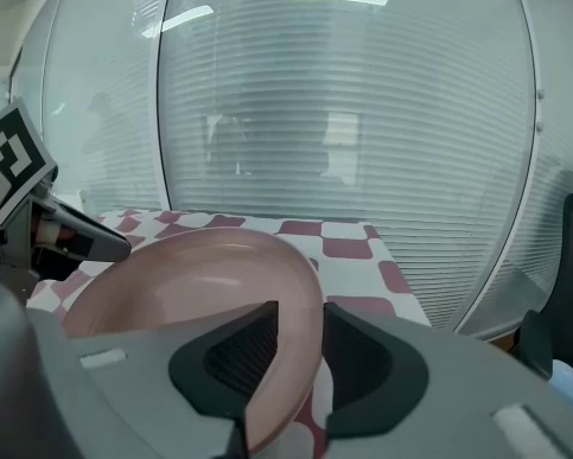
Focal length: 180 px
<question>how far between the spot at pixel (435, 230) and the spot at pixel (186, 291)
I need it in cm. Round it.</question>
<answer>56</answer>
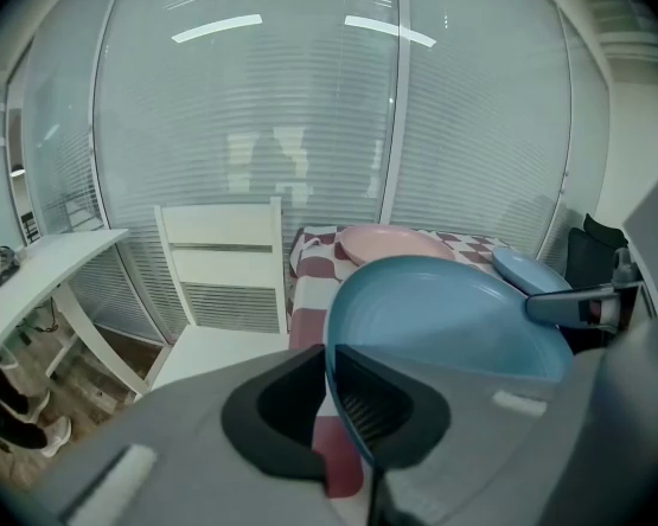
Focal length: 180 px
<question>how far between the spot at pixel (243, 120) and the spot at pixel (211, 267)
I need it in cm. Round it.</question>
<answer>39</answer>
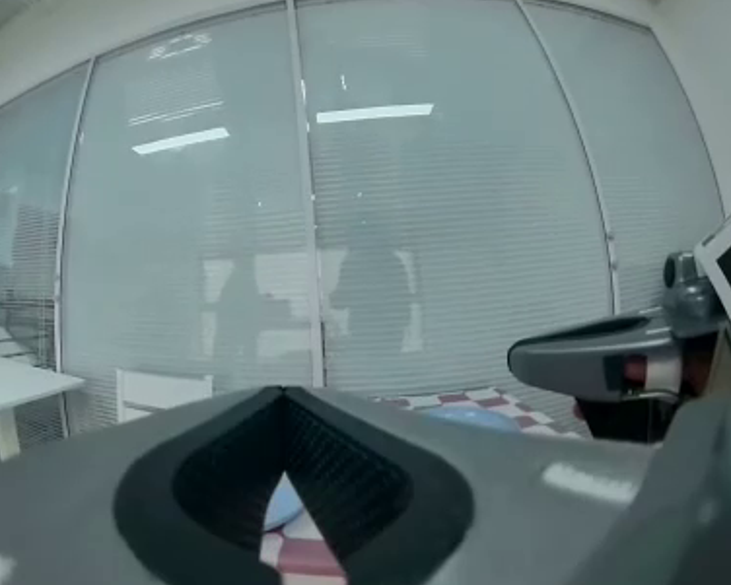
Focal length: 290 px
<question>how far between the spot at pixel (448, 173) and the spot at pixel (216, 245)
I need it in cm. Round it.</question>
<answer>78</answer>
